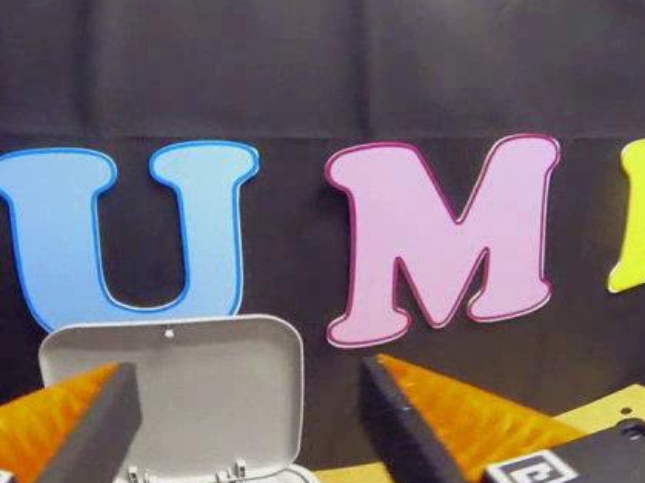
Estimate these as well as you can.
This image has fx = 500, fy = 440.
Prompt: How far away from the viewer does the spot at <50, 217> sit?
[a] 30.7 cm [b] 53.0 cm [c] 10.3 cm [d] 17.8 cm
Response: b

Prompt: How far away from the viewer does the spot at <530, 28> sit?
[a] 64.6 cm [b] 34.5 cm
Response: a

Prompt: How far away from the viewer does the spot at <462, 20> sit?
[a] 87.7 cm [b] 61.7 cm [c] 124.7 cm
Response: b

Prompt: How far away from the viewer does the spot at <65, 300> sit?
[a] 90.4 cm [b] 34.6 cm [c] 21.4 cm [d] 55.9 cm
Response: d

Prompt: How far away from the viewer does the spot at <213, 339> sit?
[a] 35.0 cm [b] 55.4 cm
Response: a

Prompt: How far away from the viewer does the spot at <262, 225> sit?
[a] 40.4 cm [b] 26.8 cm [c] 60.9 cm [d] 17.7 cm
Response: c

